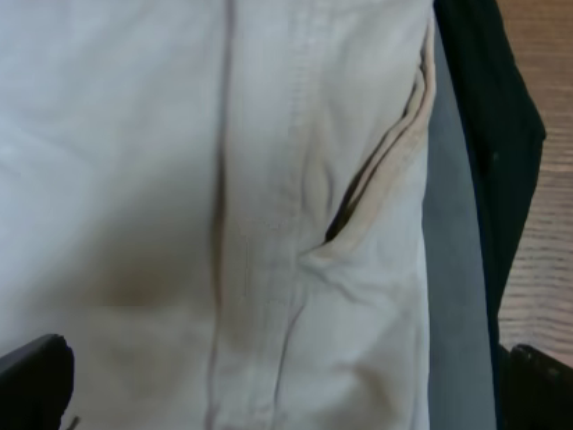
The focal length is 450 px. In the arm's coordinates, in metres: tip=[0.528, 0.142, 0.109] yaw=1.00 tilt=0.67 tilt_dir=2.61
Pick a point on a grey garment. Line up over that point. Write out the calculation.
Grey garment: pixel (462, 395)
Where the gripper would land: (292, 339)
Offset right in the picture ≈ 0.060 m
Offset up in the picture ≈ -0.020 m
Picture right, in the arm's axes = (cos(yaw), sin(yaw)) = (cos(1.00), sin(1.00)) = (0.540, 0.841)
Picture up, in the arm's axes = (-sin(yaw), cos(yaw)) = (-0.841, 0.540)
Move = offset right × picture right + offset up × picture up = 0.060 × (0.540, 0.841) + (-0.020) × (-0.841, 0.540) = (0.049, 0.040) m
Target = tip + move = (0.528, 0.142) + (0.049, 0.040) = (0.577, 0.182) m
Length of the move = √(0.049² + 0.040²) = 0.063 m
Already lined up (within 0.02 m)? 0.063 ≥ 0.02, so no
